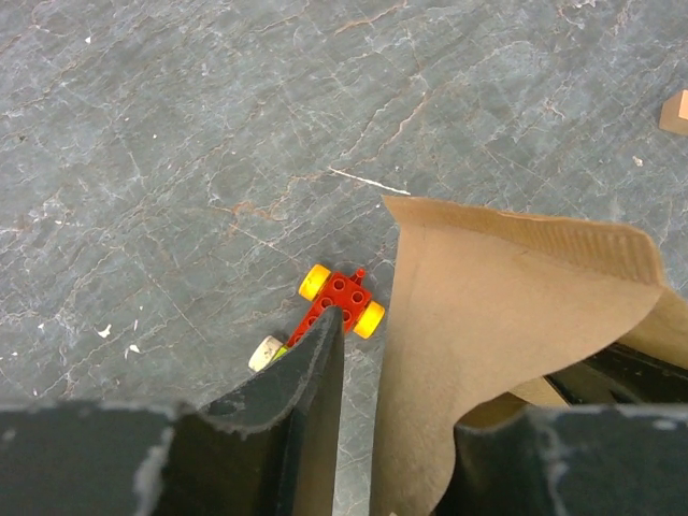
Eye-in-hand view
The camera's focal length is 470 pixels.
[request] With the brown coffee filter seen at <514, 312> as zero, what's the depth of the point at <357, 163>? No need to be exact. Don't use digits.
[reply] twenty-eight centimetres
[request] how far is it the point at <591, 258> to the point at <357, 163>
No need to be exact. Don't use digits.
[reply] thirty centimetres
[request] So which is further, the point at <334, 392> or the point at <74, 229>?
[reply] the point at <74, 229>
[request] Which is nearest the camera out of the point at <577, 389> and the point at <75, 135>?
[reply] the point at <577, 389>
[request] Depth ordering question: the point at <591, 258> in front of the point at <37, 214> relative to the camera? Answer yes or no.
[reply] yes
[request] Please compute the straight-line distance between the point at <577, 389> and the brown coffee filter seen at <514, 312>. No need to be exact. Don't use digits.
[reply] four centimetres
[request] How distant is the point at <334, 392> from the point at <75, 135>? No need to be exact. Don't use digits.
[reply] thirty-six centimetres
